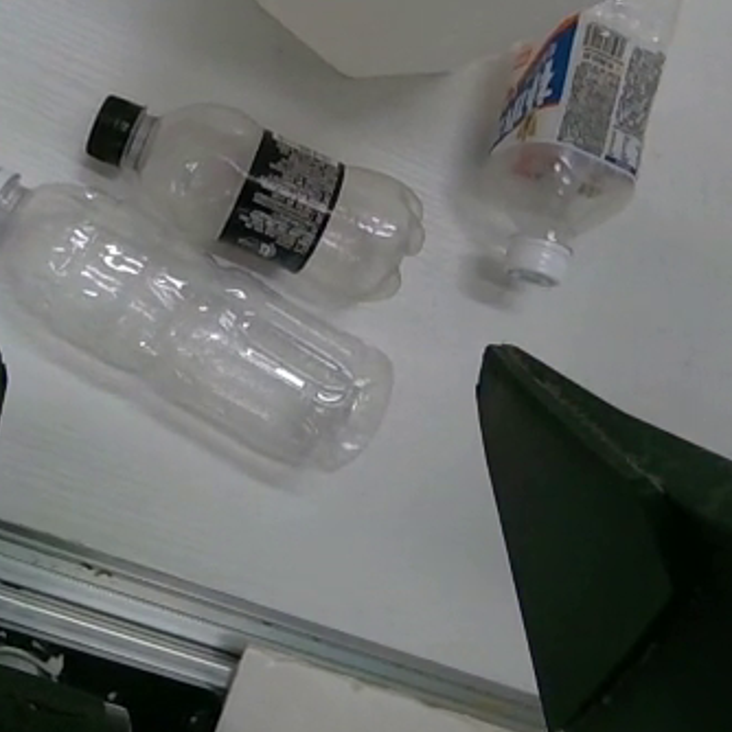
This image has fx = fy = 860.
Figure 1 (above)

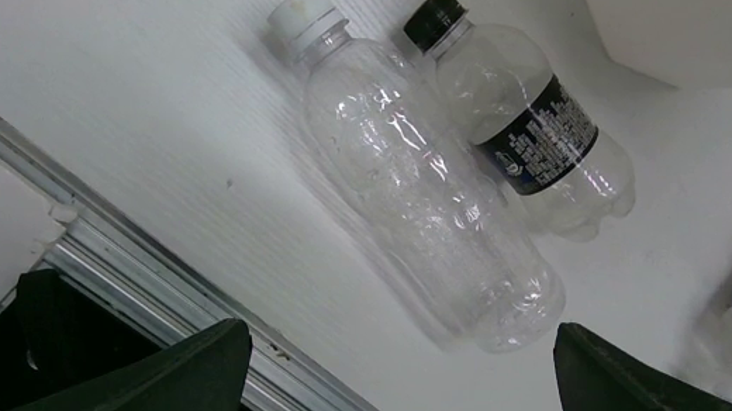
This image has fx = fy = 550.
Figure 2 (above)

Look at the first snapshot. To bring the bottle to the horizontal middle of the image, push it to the right.
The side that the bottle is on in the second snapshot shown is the right.
